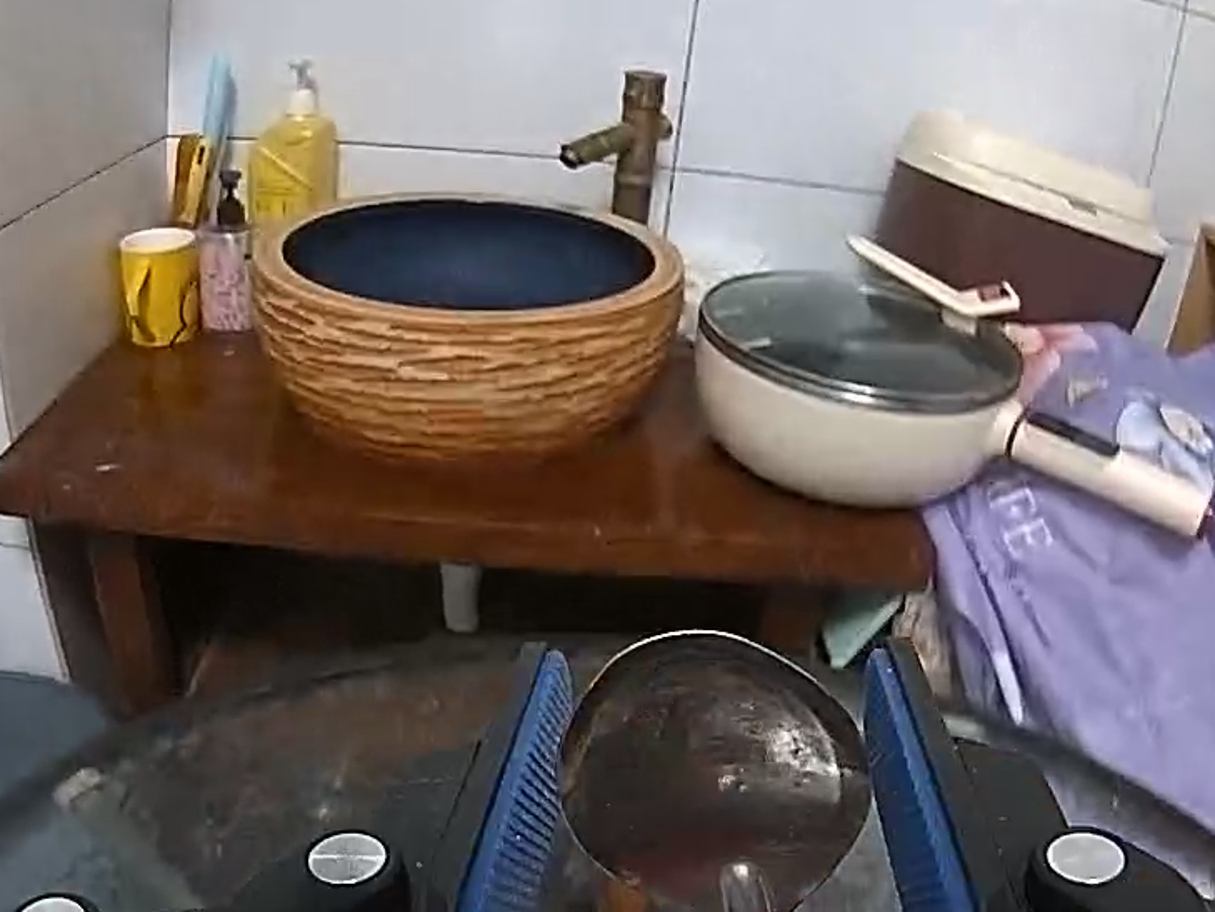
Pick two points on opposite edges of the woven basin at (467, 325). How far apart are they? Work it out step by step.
Actual span ≈ 34.7 cm
Edges: (257, 330), (675, 330)
Apparent span = 675 − 257 = 418 px
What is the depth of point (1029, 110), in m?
1.15
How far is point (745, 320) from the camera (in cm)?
85.0
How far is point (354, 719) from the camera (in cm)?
54.0
